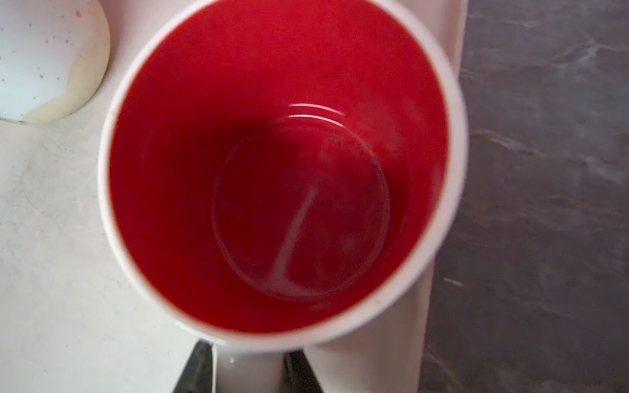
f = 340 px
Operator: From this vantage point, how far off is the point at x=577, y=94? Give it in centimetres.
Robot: 16.3 centimetres
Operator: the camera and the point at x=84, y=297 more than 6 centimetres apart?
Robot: yes
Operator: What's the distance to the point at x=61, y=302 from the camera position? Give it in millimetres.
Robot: 152 millimetres
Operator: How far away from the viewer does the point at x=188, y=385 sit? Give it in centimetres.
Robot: 7.5 centimetres
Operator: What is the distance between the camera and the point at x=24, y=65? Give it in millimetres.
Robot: 124 millimetres
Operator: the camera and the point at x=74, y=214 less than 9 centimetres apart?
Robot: no
